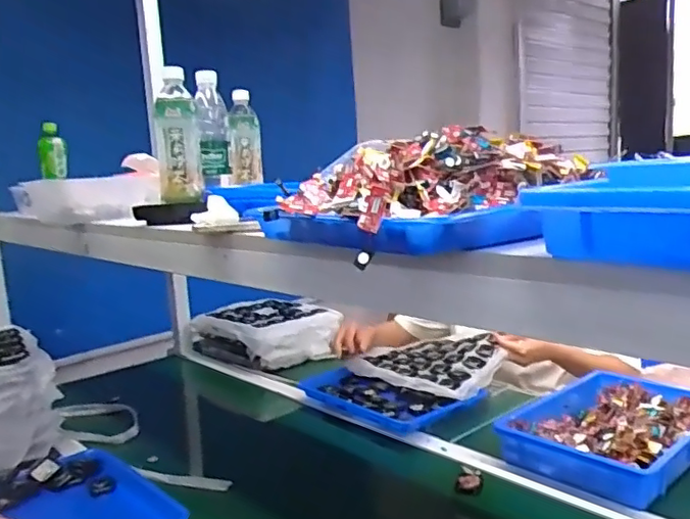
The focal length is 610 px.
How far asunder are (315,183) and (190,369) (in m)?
1.208

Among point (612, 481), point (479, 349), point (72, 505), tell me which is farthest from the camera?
point (479, 349)

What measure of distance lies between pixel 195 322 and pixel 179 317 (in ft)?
0.261

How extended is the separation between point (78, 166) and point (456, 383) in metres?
1.362

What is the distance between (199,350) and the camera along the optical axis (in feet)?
5.202

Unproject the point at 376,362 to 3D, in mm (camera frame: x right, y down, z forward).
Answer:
(66, 219, 1301)

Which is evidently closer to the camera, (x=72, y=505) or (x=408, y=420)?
(x=72, y=505)

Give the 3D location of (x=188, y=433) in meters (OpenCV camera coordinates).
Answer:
(-0.404, 0.448, 1.572)

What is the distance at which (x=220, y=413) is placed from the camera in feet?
5.154

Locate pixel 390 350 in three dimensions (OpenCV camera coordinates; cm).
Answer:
(10.1, 20.4, 136.1)

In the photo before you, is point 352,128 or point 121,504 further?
point 352,128

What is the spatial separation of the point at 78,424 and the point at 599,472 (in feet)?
3.071

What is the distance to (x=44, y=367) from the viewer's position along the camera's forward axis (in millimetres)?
1072

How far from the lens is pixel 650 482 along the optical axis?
0.803m

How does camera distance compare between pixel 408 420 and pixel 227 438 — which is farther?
pixel 227 438

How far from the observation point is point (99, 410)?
122.8cm

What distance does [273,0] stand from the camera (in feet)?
5.762

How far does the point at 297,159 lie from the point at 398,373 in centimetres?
87.3

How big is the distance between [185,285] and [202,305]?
0.124m

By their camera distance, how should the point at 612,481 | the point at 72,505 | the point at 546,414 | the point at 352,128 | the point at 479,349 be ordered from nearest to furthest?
the point at 612,481 → the point at 72,505 → the point at 546,414 → the point at 479,349 → the point at 352,128

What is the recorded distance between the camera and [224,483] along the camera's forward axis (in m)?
0.936

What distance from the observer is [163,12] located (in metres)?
1.443

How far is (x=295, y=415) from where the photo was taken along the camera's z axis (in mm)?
1456
